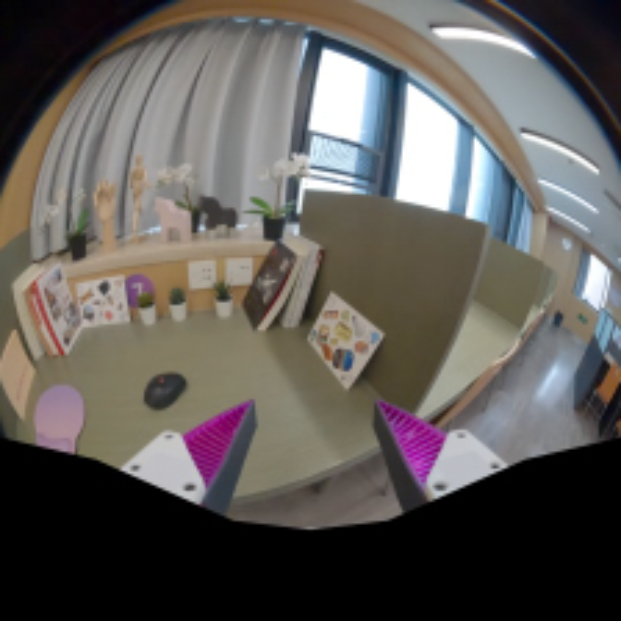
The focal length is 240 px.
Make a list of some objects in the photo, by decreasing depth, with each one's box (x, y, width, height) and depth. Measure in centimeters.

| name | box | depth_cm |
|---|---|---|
| black horse figurine | [197, 197, 41, 33] | 70.8 |
| book | [280, 238, 44, 89] | 70.7 |
| small potted succulent | [213, 280, 20, 39] | 69.7 |
| book | [241, 241, 56, 89] | 69.5 |
| small potted succulent | [169, 288, 17, 34] | 65.0 |
| pink horse figurine | [155, 197, 36, 44] | 64.5 |
| white orchid plant | [244, 152, 66, 67] | 61.7 |
| white orchid plant | [158, 164, 39, 49] | 61.3 |
| small potted succulent | [139, 291, 16, 33] | 60.2 |
| wooden mannequin figure | [130, 155, 20, 86] | 59.5 |
| book | [308, 291, 75, 97] | 56.0 |
| black computer mouse | [144, 371, 42, 39] | 39.4 |

